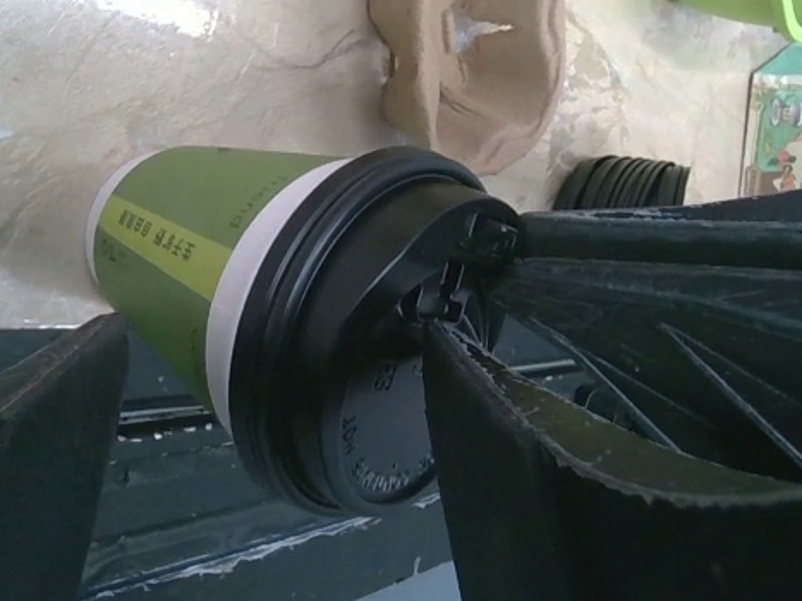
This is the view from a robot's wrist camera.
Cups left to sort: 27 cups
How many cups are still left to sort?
27 cups
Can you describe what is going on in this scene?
A green paper coffee cup with a black lid lies tilted among dark gripper fingers. Behind it is a pale, marbled-looking surface with a brown moulded pulp carrier and a stack of black ridged items. Part of a bright green object and a colourful printed item show at the upper right.
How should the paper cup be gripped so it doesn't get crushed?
Gently, around its sides.
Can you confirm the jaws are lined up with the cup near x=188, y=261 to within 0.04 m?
yep
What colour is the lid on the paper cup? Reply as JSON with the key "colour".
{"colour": "black"}
